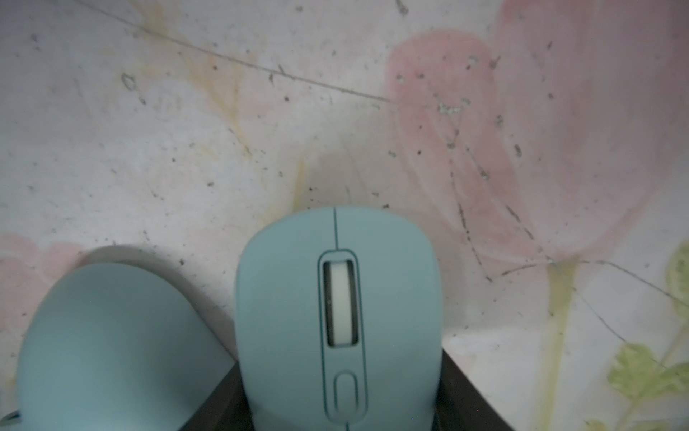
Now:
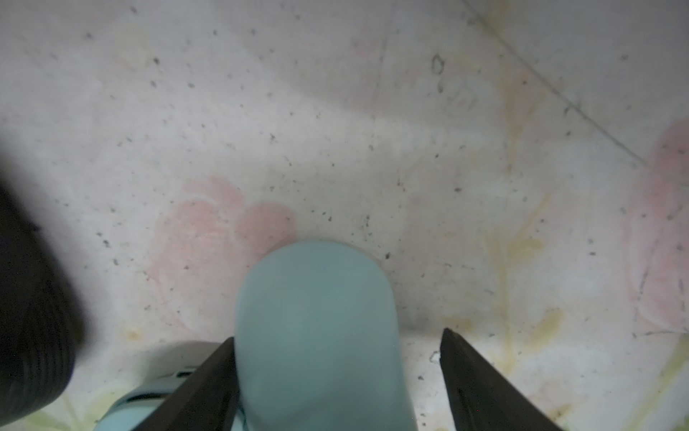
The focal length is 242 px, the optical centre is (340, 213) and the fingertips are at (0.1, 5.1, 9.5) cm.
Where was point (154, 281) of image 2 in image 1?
[5, 332]
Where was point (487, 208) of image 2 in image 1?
[248, 193]
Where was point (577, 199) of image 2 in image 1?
[334, 157]
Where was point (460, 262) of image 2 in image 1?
[252, 250]
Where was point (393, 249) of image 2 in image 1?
[183, 254]
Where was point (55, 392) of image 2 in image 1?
out of view
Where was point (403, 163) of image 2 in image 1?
[148, 176]
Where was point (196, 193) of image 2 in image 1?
out of view
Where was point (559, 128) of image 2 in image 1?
[274, 97]
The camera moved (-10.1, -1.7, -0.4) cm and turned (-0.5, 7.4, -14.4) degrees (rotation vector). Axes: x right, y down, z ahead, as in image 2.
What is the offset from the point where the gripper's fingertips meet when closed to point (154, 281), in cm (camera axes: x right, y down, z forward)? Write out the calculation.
Same point in image 1: (5, 332)
Lens distortion: small
With the camera's turn undone = (5, 332) rotated by (0.5, -7.4, 14.4) degrees = (-131, 246)
Parallax in x = -131 - 154 = -285 px
Pixels from centre = -131 - 340 = -471 px
Depth = (focal length * move right - pixels from centre * move ahead) / parallax = (242 * (-10.1) - (-471) * (-0.4)) / (-285) = (-2444.2 - 188.4) / (-285) = -2632.6 / (-285) = 9.2 cm
Right of the camera: about -7.1 cm
Down from the camera: about 2.4 cm
From the fingertips = (right, down, depth) - fingertips = (-7.1, 2.4, 9.2) - (0.1, 5.1, 9.5) = (-7.2, -2.7, -0.3) cm
If I closed now, would that point be between the fingertips? no
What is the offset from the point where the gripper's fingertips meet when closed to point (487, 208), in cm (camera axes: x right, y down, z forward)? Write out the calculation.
Same point in image 1: (248, 193)
Lens distortion: small
With the camera's turn undone = (248, 193) rotated by (0.5, -7.4, 14.4) degrees = (219, 162)
Parallax in x = 219 - 487 = -268 px
Pixels from centre = 219 - 340 = -121 px
Depth = (focal length * move right - pixels from centre * move ahead) / parallax = (242 * (-10.1) - (-121) * (-0.4)) / (-268) = (-2444.2 - 48.4) / (-268) = -2492.6 / (-268) = 9.3 cm
Right of the camera = (x - centre x) * depth / focal length = (487 - 340) * 9.3 / 242 = 5.6 cm
Down from the camera = (y - centre y) * depth / focal length = (208 - 213) * 9.3 / 242 = -0.2 cm
From the fingertips = (right, down, depth) - fingertips = (5.6, -0.2, 9.3) - (0.1, 5.1, 9.5) = (5.5, -5.3, -0.2) cm
If I closed now, would that point be between the fingertips? no
